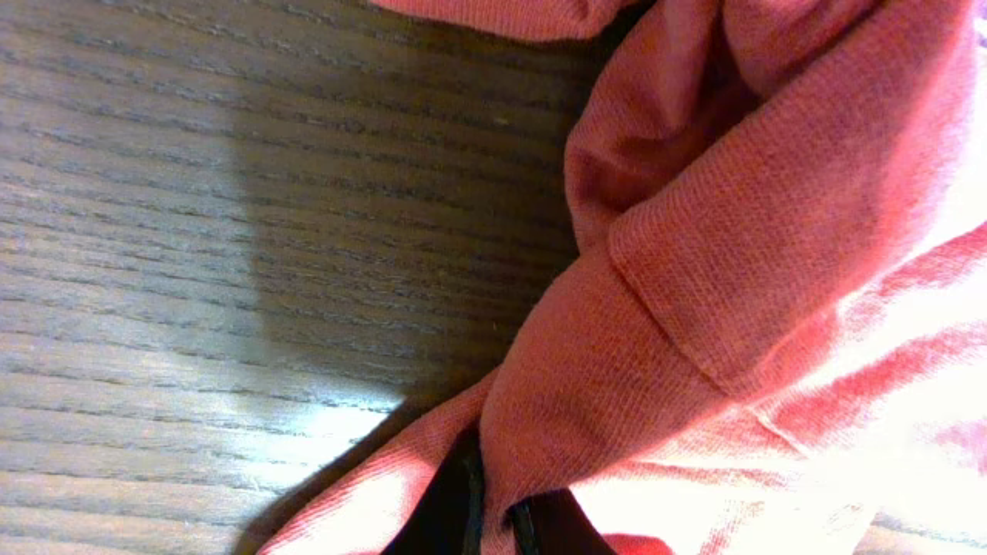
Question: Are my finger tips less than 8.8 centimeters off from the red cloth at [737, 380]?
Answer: Yes.

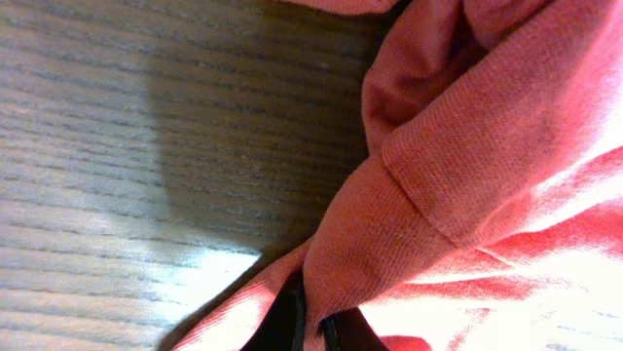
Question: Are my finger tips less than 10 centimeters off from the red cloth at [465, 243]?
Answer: Yes.

